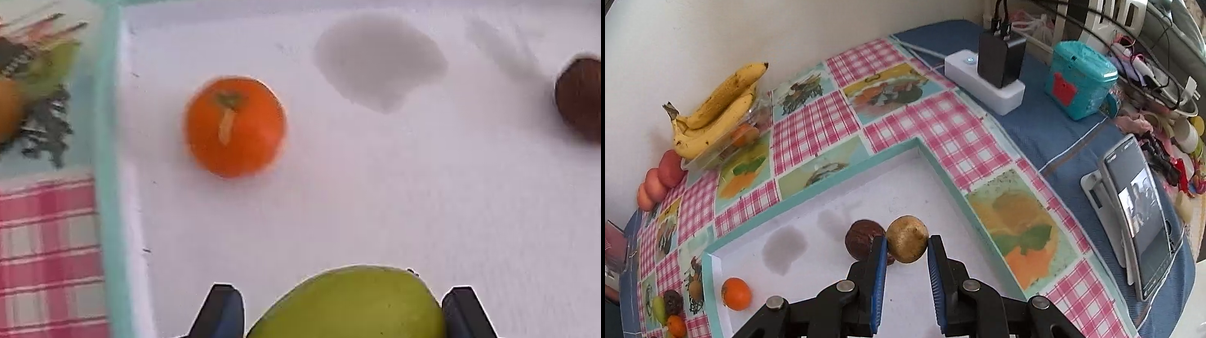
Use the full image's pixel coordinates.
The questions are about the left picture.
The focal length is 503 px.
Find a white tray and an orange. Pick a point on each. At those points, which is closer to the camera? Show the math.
White tray: at (492, 243), depth ~ 19.6 cm
Orange: at (234, 125), depth ~ 16.1 cm
Depths: 16.1 < 19.6
Closer to the camera: orange
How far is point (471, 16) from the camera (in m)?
0.24
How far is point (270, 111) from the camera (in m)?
0.17
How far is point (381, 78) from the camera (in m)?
0.22
